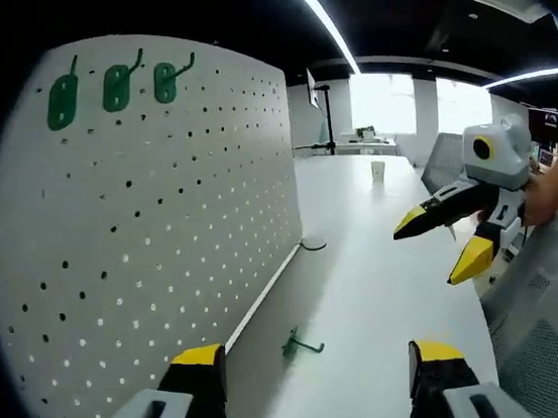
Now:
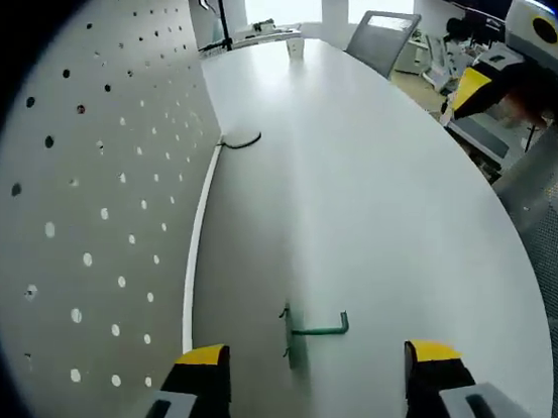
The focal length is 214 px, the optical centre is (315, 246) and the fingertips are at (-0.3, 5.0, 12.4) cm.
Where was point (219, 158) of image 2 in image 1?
[295, 254]
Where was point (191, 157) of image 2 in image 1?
[269, 242]
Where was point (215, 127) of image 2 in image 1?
[297, 225]
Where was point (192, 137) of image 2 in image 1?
[274, 226]
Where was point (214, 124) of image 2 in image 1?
[297, 221]
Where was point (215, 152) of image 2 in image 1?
[293, 249]
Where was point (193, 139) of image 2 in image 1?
[274, 228]
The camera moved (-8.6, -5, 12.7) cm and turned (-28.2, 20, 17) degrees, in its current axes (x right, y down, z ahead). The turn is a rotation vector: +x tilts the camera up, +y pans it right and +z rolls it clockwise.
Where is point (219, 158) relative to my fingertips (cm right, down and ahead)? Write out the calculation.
Match in image 1: (295, 254)
Lens distortion: too large to triangulate
Estimated depth: about 23.6 cm
Right of the camera: about -12.3 cm
Down from the camera: about -11.3 cm
From the fingertips = (right, down, depth) - fingertips = (-12.3, -11.3, 23.6) - (-0.3, 5.0, 12.4) = (-12.0, -16.3, 11.2) cm
Would the fingertips close on that exact spot? no
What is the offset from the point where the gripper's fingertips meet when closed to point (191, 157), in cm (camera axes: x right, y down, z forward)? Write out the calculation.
Match in image 1: (269, 242)
Lens distortion: too large to triangulate
Estimated depth: about 16.7 cm
Right of the camera: about -12.0 cm
Down from the camera: about -8.6 cm
From the fingertips = (right, down, depth) - fingertips = (-12.0, -8.6, 16.7) - (-0.3, 5.0, 12.4) = (-11.7, -13.6, 4.3) cm
Would the fingertips close on that exact spot? no
